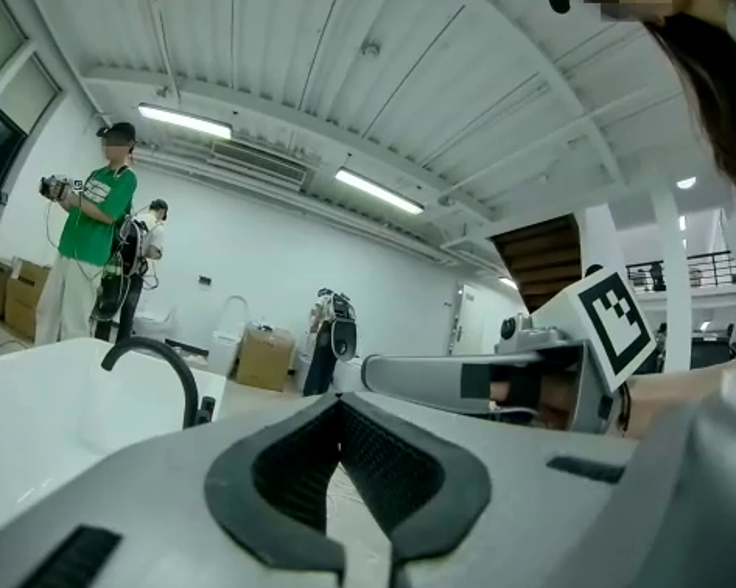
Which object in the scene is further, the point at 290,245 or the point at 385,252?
the point at 385,252

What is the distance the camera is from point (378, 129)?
84.09 inches

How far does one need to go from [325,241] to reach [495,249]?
9.799 feet

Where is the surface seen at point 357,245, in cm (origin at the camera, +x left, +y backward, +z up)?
(17.6, -391.9, 83.2)

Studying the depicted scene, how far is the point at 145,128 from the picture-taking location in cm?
199.7

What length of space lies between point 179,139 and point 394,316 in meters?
4.497

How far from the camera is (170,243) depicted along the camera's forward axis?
2616 millimetres

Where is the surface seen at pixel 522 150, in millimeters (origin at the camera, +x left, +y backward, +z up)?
(-1468, -1794, 1289)

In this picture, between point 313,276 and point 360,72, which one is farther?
point 313,276

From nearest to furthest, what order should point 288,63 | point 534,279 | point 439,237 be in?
point 288,63, point 534,279, point 439,237

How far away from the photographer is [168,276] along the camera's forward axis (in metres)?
2.598

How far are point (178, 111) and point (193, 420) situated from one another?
3011 mm

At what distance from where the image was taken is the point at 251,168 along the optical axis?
2.677 metres

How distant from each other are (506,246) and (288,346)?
3608 mm

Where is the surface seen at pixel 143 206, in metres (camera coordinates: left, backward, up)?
(3.307, -2.417, 1.294)

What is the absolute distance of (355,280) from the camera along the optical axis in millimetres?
3860

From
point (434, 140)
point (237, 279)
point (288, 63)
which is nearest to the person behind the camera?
point (288, 63)

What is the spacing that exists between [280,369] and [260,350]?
0.330 metres

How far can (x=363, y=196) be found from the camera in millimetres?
3471

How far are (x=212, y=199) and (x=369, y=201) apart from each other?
2467 millimetres

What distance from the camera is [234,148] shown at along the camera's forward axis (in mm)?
2326

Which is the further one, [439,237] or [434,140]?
[439,237]

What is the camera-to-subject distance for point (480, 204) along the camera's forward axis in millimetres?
3001
